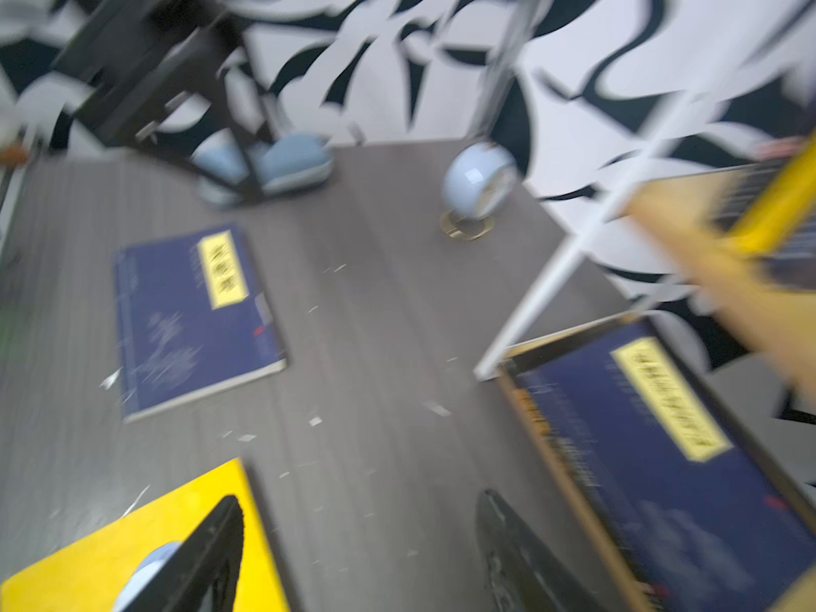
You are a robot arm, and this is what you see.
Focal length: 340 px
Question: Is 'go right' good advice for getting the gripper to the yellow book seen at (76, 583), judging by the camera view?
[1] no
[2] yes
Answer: [1] no

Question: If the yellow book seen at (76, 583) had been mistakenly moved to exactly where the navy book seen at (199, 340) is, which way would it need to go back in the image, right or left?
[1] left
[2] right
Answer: [1] left

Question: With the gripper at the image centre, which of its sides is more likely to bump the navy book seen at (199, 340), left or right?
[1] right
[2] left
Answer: [2] left

